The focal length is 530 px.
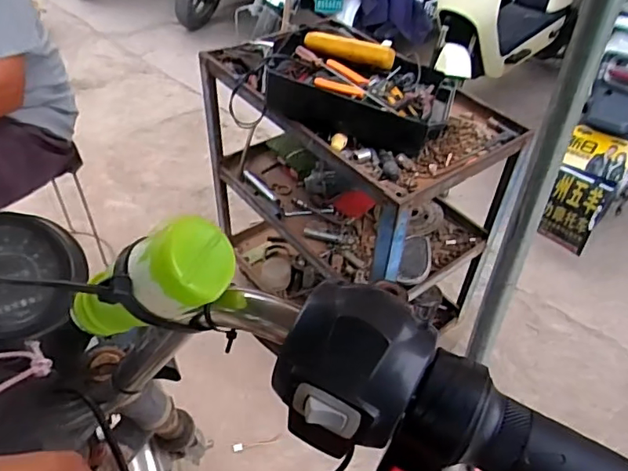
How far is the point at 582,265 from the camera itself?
1557 millimetres

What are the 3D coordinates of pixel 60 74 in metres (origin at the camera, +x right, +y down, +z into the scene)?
(-0.587, -0.376, 1.276)

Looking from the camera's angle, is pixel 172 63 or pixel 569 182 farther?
pixel 172 63

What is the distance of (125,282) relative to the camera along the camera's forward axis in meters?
0.253

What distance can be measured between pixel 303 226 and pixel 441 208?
0.346m

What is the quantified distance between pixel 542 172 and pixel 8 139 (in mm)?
1144

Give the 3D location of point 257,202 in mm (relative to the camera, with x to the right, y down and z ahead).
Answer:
(-136, -80, 1302)

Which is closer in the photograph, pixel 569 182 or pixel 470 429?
pixel 470 429

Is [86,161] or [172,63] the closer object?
[86,161]

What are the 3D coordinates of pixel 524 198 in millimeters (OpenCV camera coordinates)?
(141, -25, 346)

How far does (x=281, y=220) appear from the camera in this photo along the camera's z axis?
1267 mm

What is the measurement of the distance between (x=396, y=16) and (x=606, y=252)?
140.5 centimetres

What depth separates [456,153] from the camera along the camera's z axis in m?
1.017

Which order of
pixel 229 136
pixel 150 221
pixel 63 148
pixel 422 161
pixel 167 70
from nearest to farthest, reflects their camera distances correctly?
pixel 422 161, pixel 63 148, pixel 150 221, pixel 229 136, pixel 167 70

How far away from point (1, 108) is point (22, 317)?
0.804 meters

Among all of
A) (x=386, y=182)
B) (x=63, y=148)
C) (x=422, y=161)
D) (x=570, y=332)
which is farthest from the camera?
(x=570, y=332)

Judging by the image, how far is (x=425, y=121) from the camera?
94.8 centimetres

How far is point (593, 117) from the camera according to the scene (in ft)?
4.713

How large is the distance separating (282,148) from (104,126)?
110.3 cm

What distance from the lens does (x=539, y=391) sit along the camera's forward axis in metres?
1.174

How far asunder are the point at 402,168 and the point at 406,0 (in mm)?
1693

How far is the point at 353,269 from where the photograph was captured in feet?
3.832

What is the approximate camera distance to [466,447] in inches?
8.49
